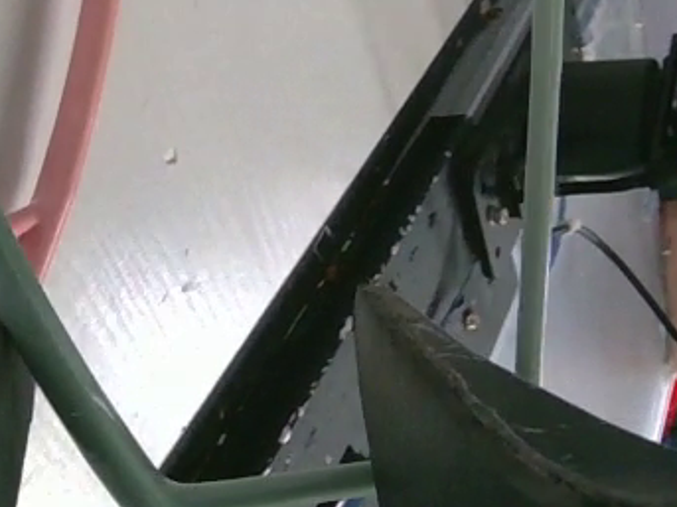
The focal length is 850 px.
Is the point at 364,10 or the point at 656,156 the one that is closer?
the point at 364,10

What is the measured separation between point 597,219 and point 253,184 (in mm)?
430

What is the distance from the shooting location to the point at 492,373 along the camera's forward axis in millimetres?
107

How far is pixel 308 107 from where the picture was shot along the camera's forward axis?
298 millimetres

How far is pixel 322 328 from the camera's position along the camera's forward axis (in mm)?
322

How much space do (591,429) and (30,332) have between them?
76 millimetres

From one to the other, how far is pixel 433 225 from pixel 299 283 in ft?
0.329

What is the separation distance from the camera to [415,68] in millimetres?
373

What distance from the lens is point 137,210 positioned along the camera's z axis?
0.732 ft

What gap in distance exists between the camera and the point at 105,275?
21.4 centimetres

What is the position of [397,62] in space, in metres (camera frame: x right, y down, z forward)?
(0.024, -0.080, 0.357)

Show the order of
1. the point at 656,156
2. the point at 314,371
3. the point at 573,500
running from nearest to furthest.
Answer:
the point at 573,500, the point at 314,371, the point at 656,156

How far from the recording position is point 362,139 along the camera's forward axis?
1.097ft

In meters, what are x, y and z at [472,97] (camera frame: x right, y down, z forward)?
(0.064, -0.077, 0.426)

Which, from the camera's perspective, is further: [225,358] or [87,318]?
[225,358]

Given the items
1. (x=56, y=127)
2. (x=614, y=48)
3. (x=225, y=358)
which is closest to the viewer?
(x=56, y=127)

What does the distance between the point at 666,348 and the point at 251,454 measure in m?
0.758

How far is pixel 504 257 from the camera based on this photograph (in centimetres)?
45.1

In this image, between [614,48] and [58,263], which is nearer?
[58,263]

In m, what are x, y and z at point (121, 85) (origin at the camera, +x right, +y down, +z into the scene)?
(-0.057, -0.044, 0.214)

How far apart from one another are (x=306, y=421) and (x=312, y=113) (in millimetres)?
109

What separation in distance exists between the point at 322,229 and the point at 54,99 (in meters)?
0.142

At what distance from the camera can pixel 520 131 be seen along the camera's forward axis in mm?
456
